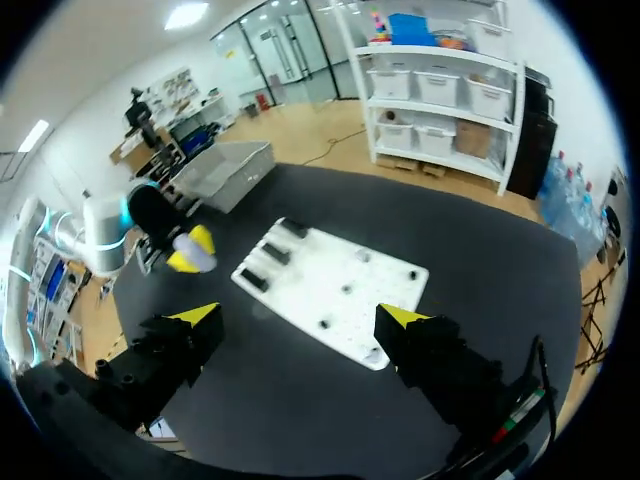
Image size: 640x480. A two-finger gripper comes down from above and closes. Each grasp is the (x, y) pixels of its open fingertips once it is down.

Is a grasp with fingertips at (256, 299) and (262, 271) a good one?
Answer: Yes

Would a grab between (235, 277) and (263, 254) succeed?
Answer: No

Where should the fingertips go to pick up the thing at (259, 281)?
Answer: [[252, 294], [266, 275]]

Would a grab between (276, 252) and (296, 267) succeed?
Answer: No

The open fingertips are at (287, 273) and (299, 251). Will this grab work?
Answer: No

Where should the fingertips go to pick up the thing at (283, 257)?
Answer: [[271, 266], [284, 246]]

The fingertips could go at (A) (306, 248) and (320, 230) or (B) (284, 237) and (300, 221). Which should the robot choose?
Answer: B

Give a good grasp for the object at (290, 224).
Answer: [[287, 241], [305, 221]]

